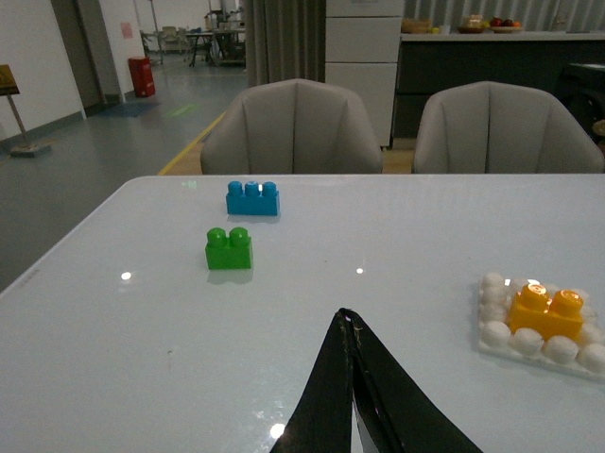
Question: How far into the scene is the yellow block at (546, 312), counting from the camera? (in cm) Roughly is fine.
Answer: ~40 cm

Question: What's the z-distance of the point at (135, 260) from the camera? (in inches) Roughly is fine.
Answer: ~23 in

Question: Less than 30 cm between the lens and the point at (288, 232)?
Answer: no

